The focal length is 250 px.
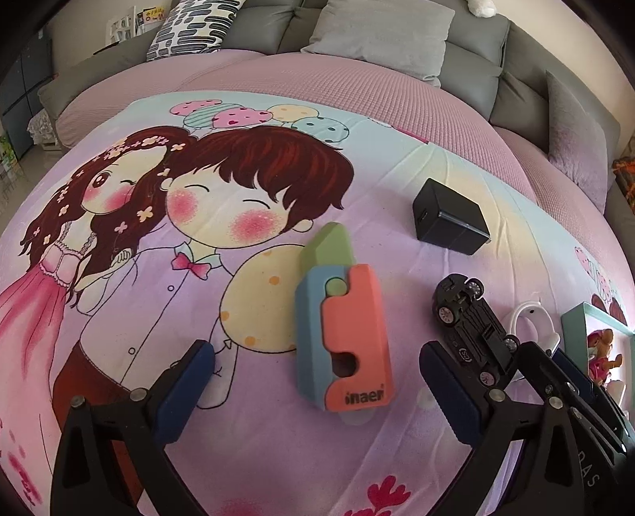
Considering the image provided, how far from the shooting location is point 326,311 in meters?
0.106

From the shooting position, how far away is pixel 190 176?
6.40 inches

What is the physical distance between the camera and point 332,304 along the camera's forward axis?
0.107 meters

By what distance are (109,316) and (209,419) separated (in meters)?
0.084

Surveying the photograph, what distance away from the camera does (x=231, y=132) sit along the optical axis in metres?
0.201

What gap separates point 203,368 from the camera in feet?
0.298

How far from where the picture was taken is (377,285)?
116 millimetres

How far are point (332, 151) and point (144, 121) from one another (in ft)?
0.763

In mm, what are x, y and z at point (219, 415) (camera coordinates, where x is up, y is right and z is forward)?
(-71, -45, 89)

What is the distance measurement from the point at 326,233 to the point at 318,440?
0.108 meters

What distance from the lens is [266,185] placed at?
0.166 metres

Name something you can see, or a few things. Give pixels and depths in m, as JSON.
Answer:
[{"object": "foam toy", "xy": [344, 338], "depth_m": 0.100}]

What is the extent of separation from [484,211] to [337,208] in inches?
6.07

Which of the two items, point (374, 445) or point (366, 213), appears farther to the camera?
point (366, 213)

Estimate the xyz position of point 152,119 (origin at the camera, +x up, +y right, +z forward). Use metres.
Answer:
(0.171, -0.196, 0.213)

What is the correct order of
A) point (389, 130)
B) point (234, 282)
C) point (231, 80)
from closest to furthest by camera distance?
point (234, 282) → point (389, 130) → point (231, 80)

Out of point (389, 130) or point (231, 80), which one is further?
point (231, 80)

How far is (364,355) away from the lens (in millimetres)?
96
